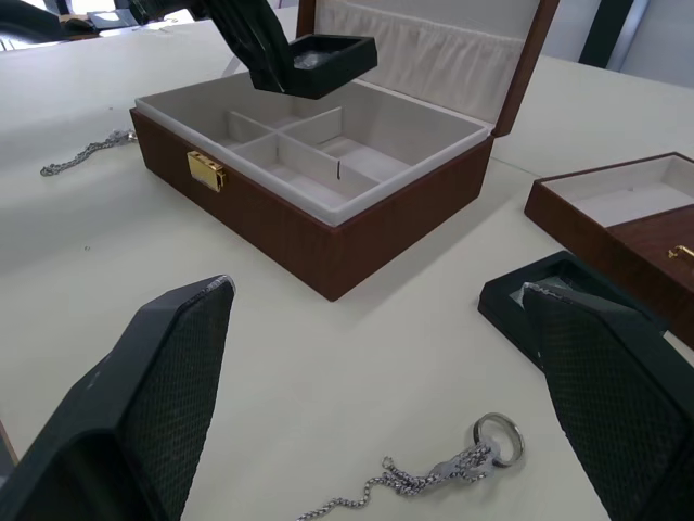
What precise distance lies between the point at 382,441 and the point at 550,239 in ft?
0.644

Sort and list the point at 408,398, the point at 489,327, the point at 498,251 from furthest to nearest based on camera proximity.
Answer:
the point at 498,251 → the point at 489,327 → the point at 408,398

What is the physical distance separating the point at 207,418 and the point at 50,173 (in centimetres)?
35.1

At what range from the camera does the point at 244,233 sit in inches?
11.03

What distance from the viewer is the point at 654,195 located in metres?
0.326

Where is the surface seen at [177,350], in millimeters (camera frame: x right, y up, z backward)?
(-28, -15, -70)

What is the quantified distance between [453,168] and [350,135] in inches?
5.53

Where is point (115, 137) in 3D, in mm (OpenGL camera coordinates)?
(-209, 113, -380)

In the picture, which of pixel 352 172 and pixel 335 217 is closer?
pixel 335 217

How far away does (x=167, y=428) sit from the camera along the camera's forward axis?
0.217 ft

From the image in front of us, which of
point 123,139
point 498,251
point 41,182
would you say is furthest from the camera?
point 123,139

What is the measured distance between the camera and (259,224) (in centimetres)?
26.1

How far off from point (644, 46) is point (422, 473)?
46.47 inches

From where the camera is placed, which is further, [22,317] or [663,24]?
[663,24]

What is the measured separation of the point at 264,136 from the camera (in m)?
0.336

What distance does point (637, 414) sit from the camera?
6.5 centimetres

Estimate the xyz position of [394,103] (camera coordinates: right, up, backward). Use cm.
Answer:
(4.0, 13.0, -34.5)

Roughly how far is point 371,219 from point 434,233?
8.1cm

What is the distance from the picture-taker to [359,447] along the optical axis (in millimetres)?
179

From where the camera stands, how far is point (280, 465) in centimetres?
17.2

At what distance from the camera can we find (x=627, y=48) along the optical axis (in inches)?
37.81

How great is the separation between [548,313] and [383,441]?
0.115 meters

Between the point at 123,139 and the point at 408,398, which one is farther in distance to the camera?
the point at 123,139
